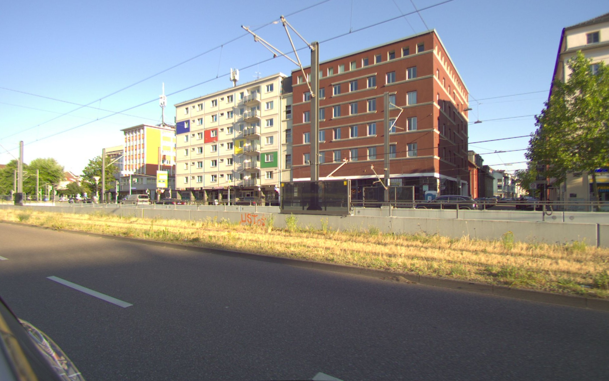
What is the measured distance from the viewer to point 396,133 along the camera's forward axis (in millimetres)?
39510

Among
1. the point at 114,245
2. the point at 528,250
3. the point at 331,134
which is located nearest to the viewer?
the point at 528,250

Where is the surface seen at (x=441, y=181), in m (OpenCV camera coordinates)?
(16.52, -0.96, 36.99)

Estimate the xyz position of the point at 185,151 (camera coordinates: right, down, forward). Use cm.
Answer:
(-2393, -768, 6594)

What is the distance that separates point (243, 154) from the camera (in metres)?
54.8

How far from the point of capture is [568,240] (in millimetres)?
7624

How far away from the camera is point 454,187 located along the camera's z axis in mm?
47532

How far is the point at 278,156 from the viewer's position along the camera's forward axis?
5077 centimetres

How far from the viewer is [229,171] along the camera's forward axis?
57446 millimetres

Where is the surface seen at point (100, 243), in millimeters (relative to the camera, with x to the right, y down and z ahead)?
(-6214, 1650, 9870)

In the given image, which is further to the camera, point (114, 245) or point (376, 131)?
point (376, 131)

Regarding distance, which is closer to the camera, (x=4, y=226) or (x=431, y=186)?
(x=4, y=226)

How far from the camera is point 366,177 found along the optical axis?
4180 cm

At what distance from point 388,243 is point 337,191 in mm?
3088

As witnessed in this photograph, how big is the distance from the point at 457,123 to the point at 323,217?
47.6 metres

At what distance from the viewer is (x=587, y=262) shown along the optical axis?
19.9 feet

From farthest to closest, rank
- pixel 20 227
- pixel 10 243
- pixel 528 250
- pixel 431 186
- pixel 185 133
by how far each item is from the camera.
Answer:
pixel 185 133 > pixel 431 186 > pixel 20 227 > pixel 10 243 > pixel 528 250

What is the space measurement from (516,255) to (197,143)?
205ft

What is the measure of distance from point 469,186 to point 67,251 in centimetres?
6917

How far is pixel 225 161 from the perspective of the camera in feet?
191

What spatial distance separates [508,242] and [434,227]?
6.43 ft

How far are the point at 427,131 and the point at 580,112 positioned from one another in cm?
1580
